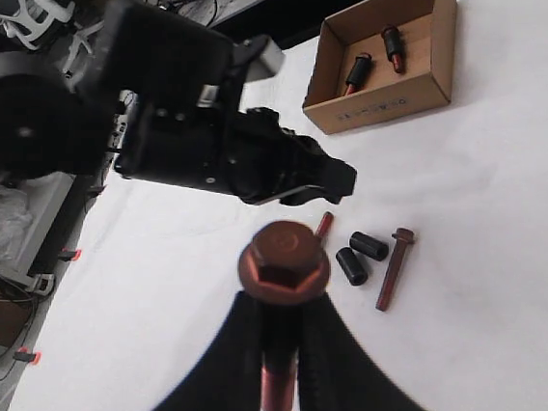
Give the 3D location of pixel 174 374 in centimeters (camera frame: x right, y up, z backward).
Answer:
(-11.1, -18.8, -54.5)

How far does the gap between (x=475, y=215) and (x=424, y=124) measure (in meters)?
0.12

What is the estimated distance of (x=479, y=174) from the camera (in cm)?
42.0

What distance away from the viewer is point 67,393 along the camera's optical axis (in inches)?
25.89

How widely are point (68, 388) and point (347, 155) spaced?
0.49 m

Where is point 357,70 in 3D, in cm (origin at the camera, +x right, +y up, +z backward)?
(10.1, 16.2, -56.3)

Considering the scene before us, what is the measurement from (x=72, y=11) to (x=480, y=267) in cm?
413.2

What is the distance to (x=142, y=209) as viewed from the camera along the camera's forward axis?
76.2 centimetres

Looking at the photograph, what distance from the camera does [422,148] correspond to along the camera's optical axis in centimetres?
47.2

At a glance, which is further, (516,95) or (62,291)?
(62,291)

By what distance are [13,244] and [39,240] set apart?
0.399 feet

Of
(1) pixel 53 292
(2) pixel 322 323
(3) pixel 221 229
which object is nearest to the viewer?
(2) pixel 322 323

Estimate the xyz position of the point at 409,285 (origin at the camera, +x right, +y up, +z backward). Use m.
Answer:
(0.117, -0.069, -0.414)

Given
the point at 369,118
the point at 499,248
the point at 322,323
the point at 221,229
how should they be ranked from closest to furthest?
the point at 322,323 < the point at 499,248 < the point at 369,118 < the point at 221,229

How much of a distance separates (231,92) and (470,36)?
33.5cm

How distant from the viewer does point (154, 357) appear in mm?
579

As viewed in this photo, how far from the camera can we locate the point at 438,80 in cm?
45.4

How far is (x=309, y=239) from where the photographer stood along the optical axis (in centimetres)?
9.1

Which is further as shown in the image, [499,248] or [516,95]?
[516,95]

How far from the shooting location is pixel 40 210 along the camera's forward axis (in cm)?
251.4

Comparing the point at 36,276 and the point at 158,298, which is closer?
the point at 158,298

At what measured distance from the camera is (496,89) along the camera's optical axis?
0.45 metres

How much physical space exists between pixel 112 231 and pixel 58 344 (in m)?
0.18
